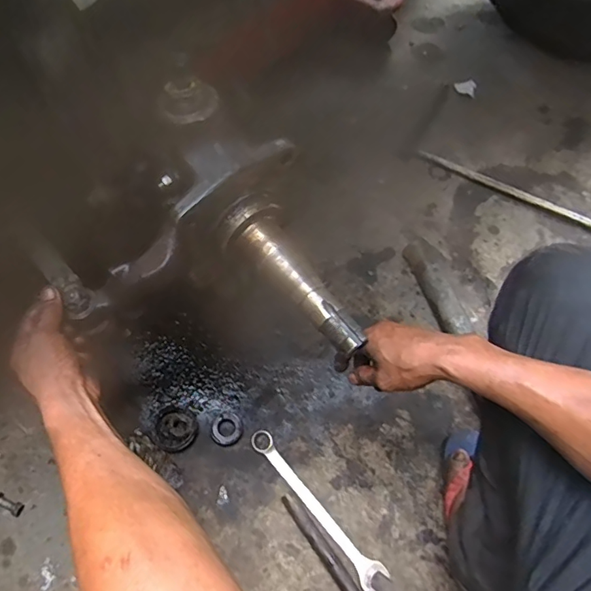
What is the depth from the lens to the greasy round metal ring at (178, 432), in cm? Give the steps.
Opposite edges: (175, 407), (175, 453)
Physical size across the view ≈ 7.4 cm
Size in pixels = 453 - 407 = 46 px
Focal length ≈ 480 px
Distance from the camera = focal length * physical size / size in pixels = 480 * 7.4 / 46 = 77.2 cm
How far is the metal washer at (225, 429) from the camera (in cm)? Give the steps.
Opposite edges: (227, 411), (227, 446)
Physical size across the view ≈ 5.7 cm
Size in pixels = 446 - 411 = 35 px
Distance from the camera = focal length * physical size / size in pixels = 480 * 5.7 / 35 = 78.2 cm
